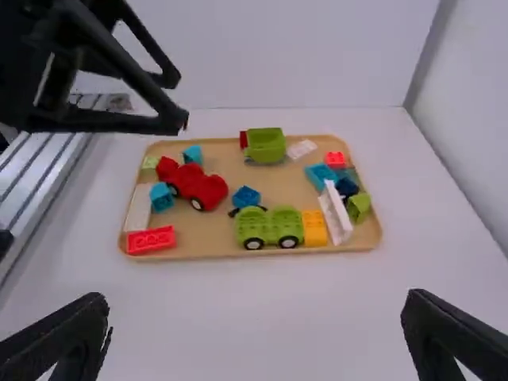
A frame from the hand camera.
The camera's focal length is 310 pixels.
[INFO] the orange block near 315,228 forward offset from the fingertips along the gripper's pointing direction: 0.31 m
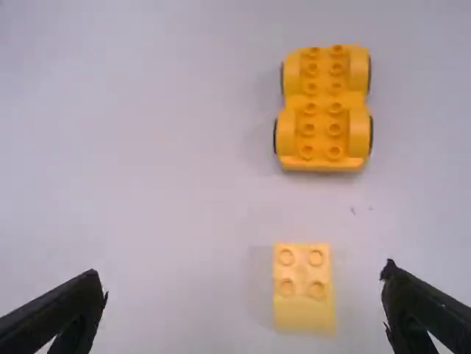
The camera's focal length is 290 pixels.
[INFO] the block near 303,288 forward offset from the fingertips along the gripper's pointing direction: 0.04 m
